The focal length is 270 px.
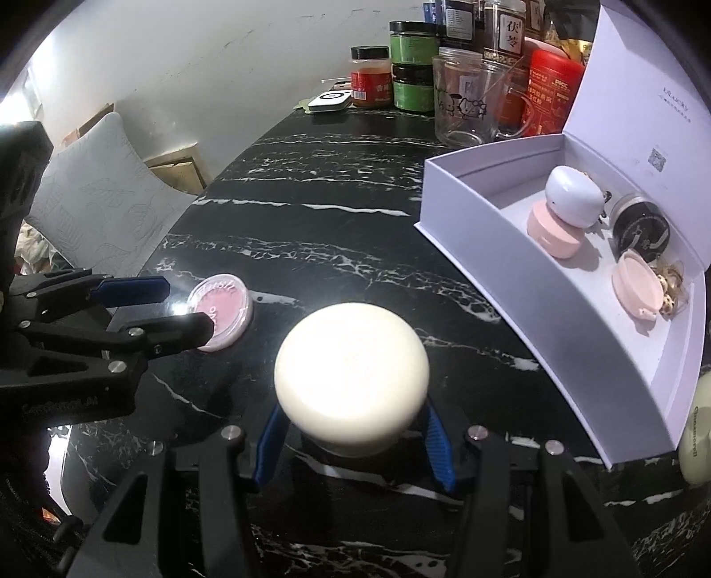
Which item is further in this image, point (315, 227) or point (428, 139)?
point (428, 139)

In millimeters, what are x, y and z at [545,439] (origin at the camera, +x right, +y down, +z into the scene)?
(95, 72, 98)

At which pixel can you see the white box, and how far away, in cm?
(511,276), 12.3 cm

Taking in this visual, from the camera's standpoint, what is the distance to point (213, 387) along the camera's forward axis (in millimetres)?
132

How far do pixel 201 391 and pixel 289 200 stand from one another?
0.547 feet

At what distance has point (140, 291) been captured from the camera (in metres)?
0.13

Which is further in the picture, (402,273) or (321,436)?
(402,273)

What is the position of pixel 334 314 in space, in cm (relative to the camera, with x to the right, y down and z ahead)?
(-0.9, 0.6, 9.9)

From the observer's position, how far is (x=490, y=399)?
11.6cm

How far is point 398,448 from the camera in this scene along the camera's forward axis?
4.27 inches

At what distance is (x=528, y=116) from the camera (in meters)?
0.24

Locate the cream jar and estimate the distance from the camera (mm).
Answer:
[351, 378], 84 mm

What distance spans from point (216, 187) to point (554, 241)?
0.33m

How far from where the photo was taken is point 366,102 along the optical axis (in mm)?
330

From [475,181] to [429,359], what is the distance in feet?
0.44

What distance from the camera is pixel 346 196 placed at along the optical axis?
21.3cm

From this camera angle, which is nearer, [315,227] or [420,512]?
[420,512]

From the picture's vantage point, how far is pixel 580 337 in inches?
3.55

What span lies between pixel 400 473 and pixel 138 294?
0.605 feet
